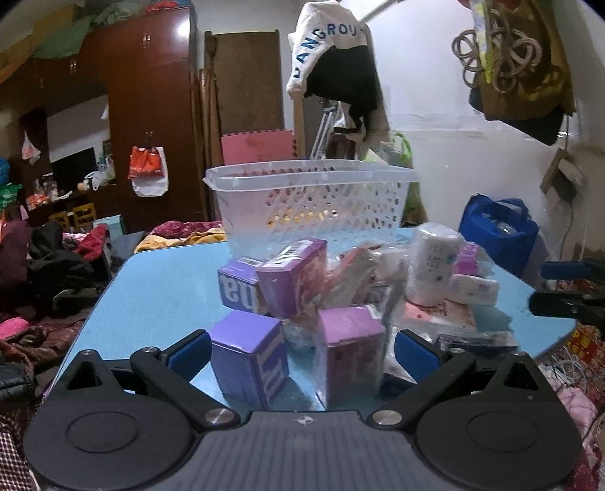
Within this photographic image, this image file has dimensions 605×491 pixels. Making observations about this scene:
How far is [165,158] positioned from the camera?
217.3cm

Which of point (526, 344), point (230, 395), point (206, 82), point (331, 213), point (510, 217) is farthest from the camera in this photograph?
point (206, 82)

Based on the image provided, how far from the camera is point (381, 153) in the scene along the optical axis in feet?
4.01

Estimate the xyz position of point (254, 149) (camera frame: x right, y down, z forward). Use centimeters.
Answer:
(-47.8, -98.0, 273.7)

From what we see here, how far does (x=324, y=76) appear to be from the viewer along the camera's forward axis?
3.961 feet

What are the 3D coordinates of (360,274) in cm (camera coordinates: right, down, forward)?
(4.7, 2.3, 22.6)

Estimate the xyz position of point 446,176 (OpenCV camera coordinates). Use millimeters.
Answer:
(548, -274, 968)

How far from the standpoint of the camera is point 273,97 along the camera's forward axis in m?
2.69

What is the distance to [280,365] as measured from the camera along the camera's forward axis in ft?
0.59

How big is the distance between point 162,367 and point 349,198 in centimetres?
29.8

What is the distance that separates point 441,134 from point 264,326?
1.07m

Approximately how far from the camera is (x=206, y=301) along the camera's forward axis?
0.986 feet

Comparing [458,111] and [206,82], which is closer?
[458,111]

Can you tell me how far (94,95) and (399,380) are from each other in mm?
3264

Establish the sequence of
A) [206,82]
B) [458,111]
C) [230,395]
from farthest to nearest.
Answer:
[206,82] > [458,111] > [230,395]

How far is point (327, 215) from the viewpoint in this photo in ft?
1.12

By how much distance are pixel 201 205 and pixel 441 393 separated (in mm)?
2541

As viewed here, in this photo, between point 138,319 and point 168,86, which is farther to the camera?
point 168,86

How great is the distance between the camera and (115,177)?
209.4 centimetres

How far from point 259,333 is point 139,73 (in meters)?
2.67

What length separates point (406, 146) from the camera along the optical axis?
1.17 meters

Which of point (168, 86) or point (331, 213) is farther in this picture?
point (168, 86)

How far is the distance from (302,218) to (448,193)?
867 mm
